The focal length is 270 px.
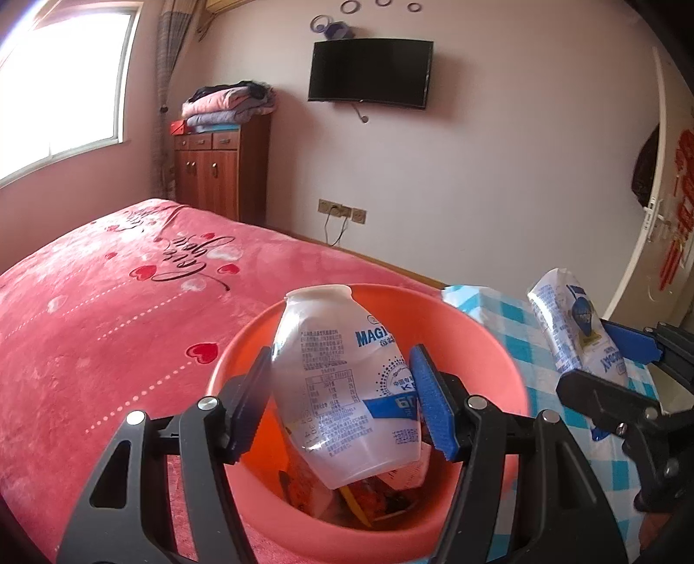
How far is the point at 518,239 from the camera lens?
1256mm

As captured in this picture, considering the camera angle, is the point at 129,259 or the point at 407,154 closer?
the point at 129,259

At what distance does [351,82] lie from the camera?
1.193 metres

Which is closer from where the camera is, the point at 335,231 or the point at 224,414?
the point at 224,414

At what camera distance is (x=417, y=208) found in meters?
1.470

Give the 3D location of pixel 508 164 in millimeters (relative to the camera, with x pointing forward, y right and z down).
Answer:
(1108, 875, -631)

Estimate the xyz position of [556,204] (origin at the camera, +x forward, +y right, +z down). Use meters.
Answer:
(1.058, 1.160, -0.432)

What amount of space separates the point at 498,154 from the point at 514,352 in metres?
1.216

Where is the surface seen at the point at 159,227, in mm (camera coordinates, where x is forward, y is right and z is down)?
(849, -721, -218)

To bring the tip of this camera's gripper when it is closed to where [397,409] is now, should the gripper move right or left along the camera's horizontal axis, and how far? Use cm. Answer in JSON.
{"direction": "right", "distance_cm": 2.1}

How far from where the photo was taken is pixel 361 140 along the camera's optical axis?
142.6 centimetres

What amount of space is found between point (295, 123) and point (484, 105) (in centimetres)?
119.7

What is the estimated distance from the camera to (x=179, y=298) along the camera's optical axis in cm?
52.8

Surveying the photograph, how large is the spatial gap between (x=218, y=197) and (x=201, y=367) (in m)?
1.683

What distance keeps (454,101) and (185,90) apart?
2.238 meters

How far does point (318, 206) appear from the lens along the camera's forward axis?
1767mm

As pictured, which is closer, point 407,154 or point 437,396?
point 437,396

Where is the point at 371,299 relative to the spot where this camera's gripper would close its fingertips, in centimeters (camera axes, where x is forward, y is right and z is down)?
(11.9, 2.7, -2.0)

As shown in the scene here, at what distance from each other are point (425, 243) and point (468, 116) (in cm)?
80.5

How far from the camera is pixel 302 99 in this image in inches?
56.69

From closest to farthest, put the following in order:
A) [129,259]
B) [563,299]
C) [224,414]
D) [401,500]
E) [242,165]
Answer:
[224,414] → [563,299] → [401,500] → [129,259] → [242,165]

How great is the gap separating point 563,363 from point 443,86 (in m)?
1.531

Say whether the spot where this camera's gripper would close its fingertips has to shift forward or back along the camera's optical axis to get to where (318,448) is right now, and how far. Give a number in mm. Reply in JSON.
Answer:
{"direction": "back", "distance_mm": 49}

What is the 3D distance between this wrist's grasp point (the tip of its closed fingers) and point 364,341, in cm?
1.9

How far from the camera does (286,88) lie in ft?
4.727

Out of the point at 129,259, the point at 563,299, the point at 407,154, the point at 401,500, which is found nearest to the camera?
the point at 563,299

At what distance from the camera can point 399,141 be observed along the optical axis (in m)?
1.333
